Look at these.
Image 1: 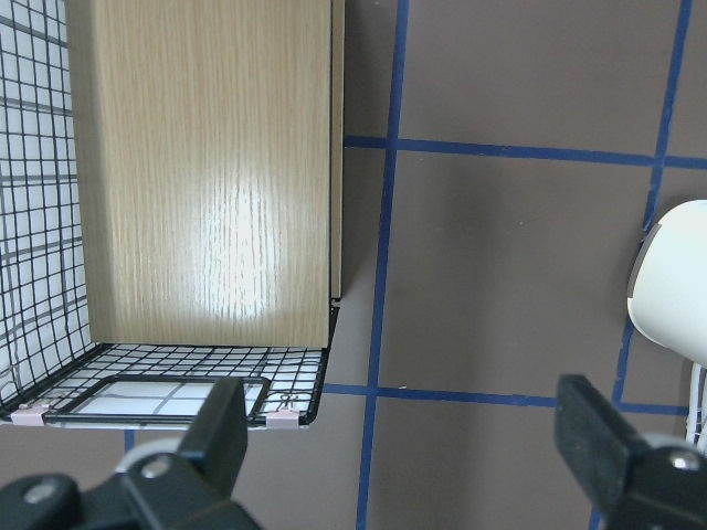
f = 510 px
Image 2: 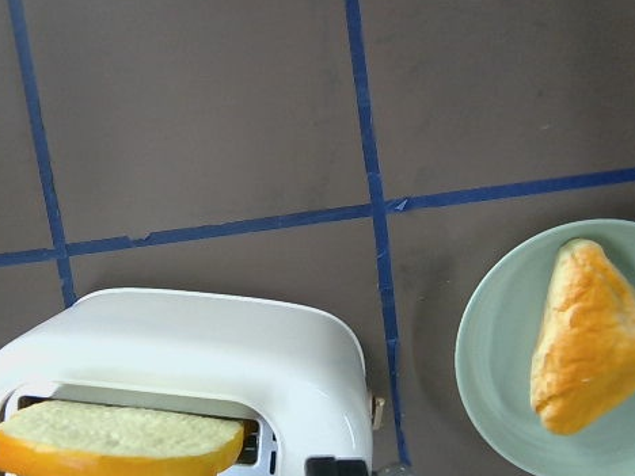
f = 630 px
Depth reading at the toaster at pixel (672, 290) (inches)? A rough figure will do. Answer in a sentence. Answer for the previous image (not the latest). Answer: It's roughly 17 inches from the lens.
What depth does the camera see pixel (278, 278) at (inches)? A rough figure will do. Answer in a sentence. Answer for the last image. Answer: Its depth is about 19 inches.
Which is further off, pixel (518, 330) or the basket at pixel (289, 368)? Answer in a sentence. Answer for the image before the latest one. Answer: Pixel (518, 330), it's more distant.
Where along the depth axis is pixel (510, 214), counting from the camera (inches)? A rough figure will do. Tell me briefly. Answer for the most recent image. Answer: Maybe 19 inches.
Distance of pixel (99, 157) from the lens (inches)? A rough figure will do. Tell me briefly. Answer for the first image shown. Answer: About 16 inches from the camera.
